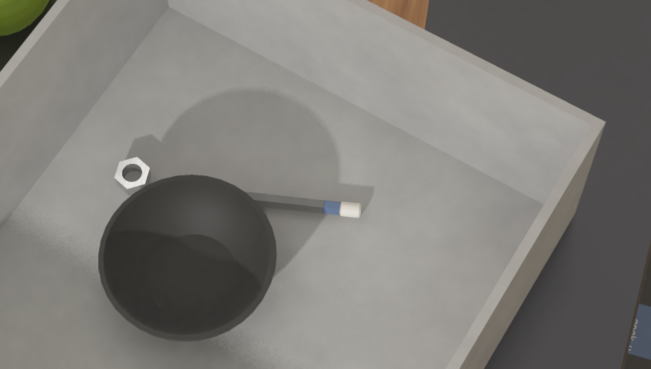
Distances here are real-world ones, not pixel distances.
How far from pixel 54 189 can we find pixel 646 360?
33.64 inches

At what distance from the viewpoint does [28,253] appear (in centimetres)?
92.8

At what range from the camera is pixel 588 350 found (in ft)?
2.97

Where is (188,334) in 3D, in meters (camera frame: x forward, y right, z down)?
(0.887, -0.079, 0.086)

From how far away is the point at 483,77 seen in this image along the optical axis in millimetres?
853

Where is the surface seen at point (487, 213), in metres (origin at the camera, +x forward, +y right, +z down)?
(0.938, 0.099, 0.018)

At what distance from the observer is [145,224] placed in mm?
919

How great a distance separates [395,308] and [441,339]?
1.28 inches

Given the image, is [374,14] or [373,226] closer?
[374,14]

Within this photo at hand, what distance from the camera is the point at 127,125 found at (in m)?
0.96

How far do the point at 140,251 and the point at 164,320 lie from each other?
4.6 cm

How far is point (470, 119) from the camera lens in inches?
35.49

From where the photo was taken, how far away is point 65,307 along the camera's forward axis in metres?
0.91

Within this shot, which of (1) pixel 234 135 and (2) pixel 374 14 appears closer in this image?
(2) pixel 374 14

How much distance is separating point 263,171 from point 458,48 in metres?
0.16

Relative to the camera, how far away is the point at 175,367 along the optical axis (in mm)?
897
